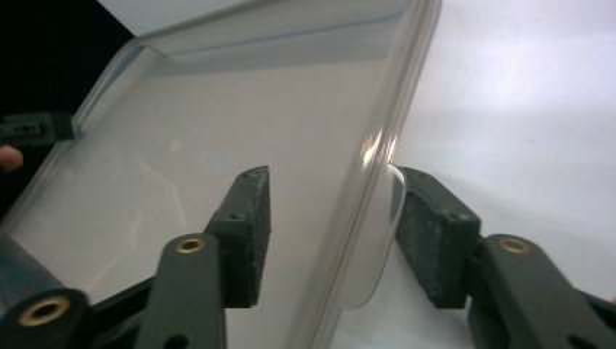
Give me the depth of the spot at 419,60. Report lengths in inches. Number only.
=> 5.6
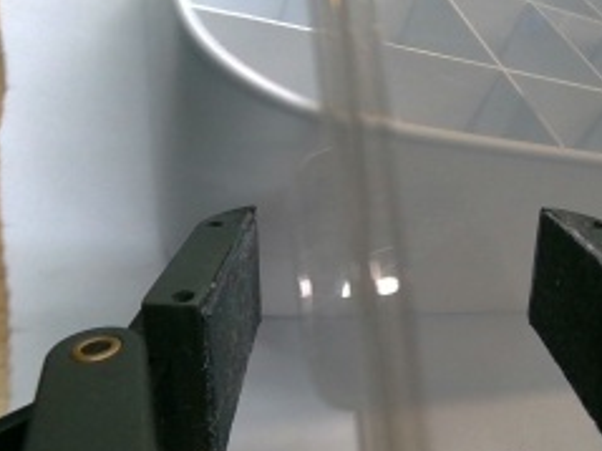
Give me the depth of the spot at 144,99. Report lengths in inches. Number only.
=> 8.8
